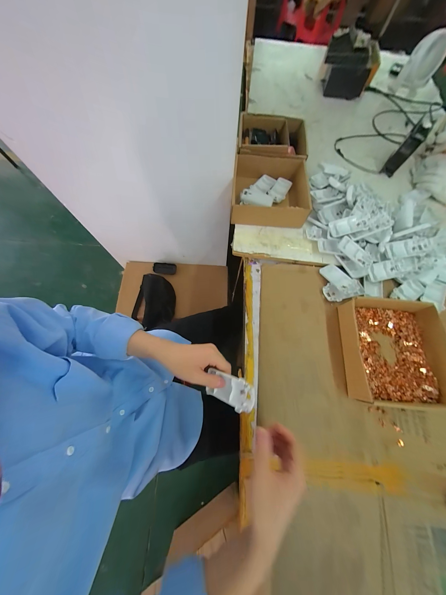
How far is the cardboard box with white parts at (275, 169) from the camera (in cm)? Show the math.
Endpoints: (232, 191), (309, 191)
True span ≈ 22.3 cm
Span in the image = 309 − 232 = 77 px
Focal length ≈ 190 px
Depth = focal length × true span / span in the image = 190 × 22.3 / 77 = 55.0 cm
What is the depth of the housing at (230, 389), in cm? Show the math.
Endpoints: (207, 371), (255, 401)
True span ≈ 9.7 cm
Span in the image = √((255 − 207)² + (401 − 371)²) = 57 px
Depth = focal length × true span / span in the image = 190 × 9.7 / 57 = 32.3 cm
